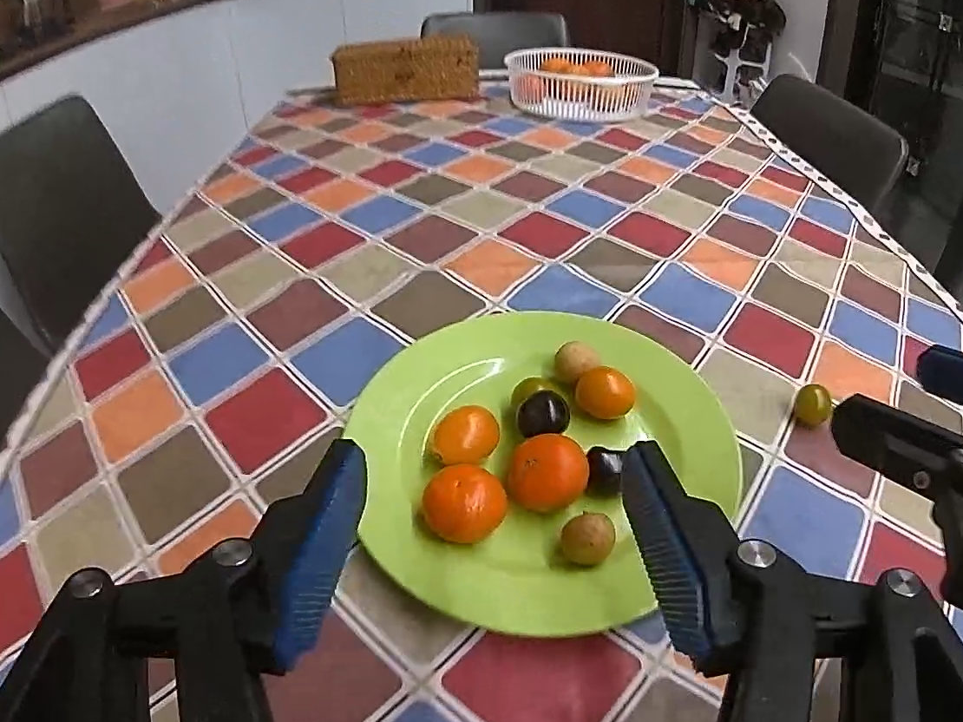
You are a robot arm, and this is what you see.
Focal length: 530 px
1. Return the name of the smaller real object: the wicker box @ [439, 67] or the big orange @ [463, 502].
big orange
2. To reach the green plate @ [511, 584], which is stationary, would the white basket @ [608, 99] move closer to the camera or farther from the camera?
closer
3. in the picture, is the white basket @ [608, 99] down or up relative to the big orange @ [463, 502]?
up
